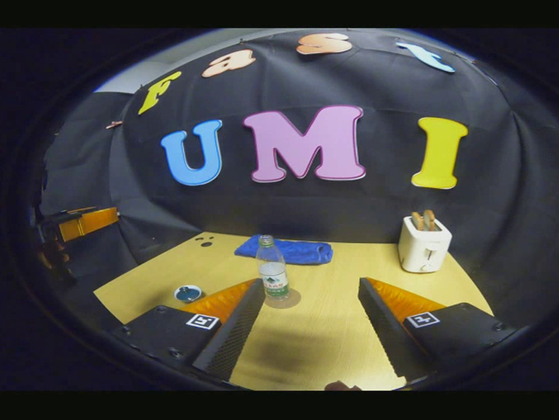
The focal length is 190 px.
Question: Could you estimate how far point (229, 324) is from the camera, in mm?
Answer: approximately 76 millimeters

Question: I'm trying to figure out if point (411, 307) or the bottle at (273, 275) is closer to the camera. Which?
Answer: point (411, 307)

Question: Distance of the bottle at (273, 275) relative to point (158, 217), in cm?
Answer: approximately 76.7 centimeters

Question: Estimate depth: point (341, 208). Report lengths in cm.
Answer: approximately 63.4 centimeters

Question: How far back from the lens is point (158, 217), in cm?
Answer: approximately 84.6 centimeters

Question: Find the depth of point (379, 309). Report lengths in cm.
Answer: approximately 8.5 centimeters

